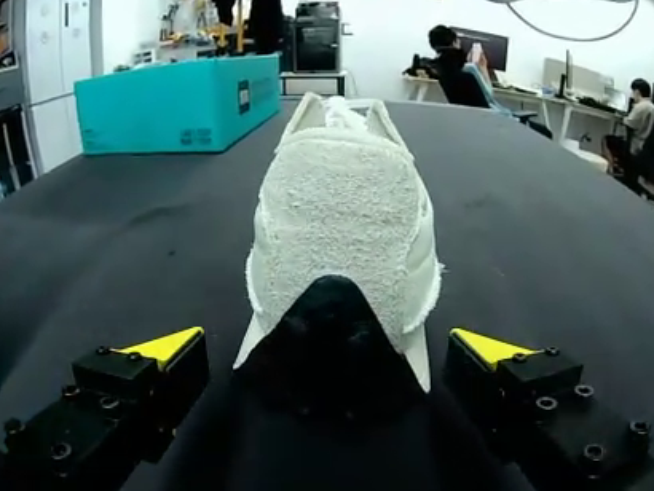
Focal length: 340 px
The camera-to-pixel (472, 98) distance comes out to 1758 millimetres.
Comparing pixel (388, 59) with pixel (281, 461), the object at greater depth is pixel (388, 59).
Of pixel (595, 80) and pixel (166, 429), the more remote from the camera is pixel (595, 80).
